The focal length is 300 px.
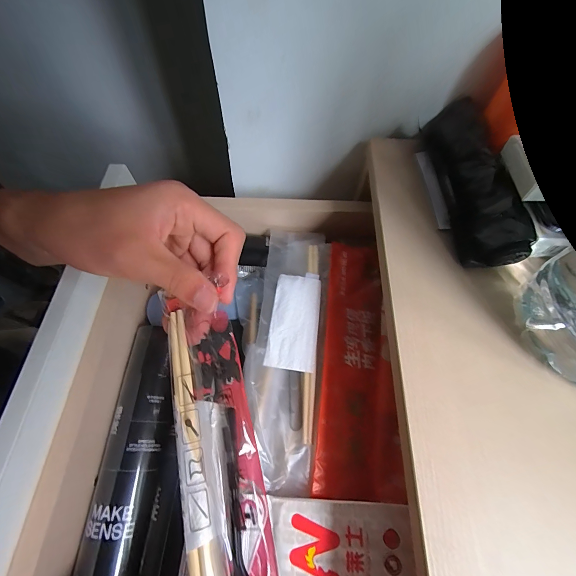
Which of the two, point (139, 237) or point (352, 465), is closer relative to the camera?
point (139, 237)

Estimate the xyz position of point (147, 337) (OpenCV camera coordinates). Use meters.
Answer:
(-0.134, 0.047, 0.288)

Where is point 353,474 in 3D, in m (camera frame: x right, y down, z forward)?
(0.051, 0.145, 0.234)

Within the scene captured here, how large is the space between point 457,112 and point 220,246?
0.24 meters

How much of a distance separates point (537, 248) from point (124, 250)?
0.28m

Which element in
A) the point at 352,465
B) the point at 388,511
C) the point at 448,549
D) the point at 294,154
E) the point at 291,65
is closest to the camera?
the point at 448,549

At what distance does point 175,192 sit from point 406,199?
0.614 ft

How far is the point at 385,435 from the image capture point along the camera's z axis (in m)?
0.25

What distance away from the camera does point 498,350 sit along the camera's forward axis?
0.20m

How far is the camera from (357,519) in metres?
0.21

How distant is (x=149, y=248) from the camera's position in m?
0.17

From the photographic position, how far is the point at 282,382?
0.27 m

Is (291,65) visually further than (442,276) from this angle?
Yes

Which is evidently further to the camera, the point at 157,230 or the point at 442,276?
the point at 442,276

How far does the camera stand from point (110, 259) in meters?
0.17

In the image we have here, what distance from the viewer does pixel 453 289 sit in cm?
22.5

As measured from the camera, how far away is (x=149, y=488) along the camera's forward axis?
0.793ft

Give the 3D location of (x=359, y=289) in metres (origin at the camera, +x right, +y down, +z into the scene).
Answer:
(0.073, 0.002, 0.310)

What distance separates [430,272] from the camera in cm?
23.1

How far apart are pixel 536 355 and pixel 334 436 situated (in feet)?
0.51

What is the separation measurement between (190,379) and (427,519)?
0.494ft

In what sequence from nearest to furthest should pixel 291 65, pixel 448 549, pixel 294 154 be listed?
pixel 448 549 → pixel 291 65 → pixel 294 154

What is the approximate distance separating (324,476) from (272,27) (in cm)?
35.9
